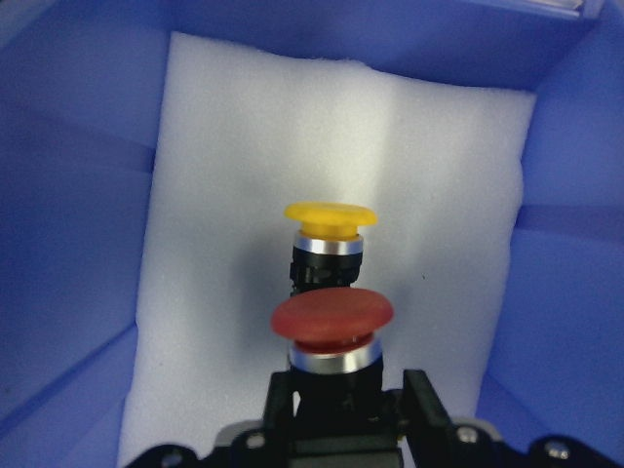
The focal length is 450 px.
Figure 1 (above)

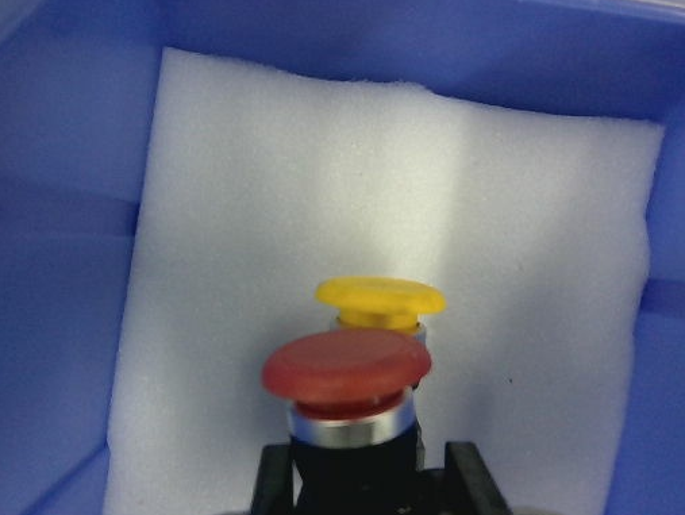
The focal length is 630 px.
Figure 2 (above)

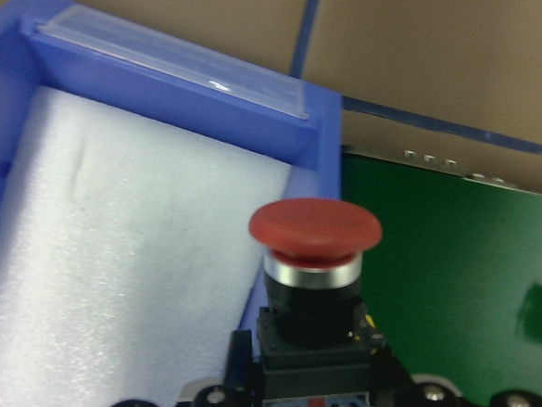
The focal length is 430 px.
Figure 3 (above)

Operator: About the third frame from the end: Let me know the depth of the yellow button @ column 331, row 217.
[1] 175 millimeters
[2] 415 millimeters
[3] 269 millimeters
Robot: [1]
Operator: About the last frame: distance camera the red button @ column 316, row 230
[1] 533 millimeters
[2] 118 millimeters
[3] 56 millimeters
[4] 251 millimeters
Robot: [2]
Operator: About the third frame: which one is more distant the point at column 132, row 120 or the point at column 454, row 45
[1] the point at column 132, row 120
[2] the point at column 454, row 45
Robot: [2]
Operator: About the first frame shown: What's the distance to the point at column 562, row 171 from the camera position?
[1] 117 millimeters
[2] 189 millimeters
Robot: [2]
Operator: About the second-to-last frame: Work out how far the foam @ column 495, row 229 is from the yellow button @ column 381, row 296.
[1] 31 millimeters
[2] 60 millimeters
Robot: [2]
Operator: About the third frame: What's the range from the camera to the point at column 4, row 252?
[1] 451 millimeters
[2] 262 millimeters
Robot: [2]
